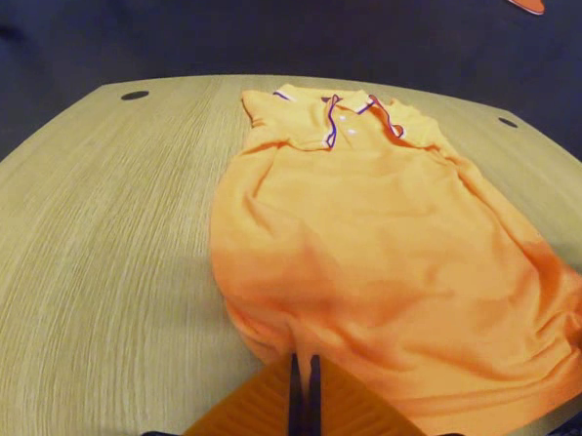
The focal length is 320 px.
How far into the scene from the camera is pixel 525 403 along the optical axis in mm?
124

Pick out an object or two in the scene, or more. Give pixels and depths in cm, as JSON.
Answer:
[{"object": "tabletop", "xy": [70, 264], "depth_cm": 19.5}, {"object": "orange shirt", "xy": [363, 245], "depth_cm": 23.5}]

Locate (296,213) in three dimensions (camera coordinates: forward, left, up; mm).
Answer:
(261, -4, 5)

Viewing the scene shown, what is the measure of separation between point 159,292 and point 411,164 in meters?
0.301

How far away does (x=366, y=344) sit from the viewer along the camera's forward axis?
0.162 m

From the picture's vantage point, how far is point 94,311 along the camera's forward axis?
0.169 meters

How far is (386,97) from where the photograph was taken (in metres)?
0.592

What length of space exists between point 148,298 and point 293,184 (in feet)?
0.571

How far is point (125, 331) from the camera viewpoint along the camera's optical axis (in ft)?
0.532

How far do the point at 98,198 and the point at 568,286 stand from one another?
0.437 m

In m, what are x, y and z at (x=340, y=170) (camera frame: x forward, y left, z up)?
(0.324, -0.052, 0.058)

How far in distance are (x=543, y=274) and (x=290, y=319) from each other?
224mm

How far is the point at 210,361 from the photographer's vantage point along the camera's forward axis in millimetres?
156

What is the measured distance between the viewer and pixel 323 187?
0.295 metres

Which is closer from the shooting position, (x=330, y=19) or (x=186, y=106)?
(x=186, y=106)

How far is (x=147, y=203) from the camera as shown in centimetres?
25.9

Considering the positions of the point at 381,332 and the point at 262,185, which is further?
the point at 262,185
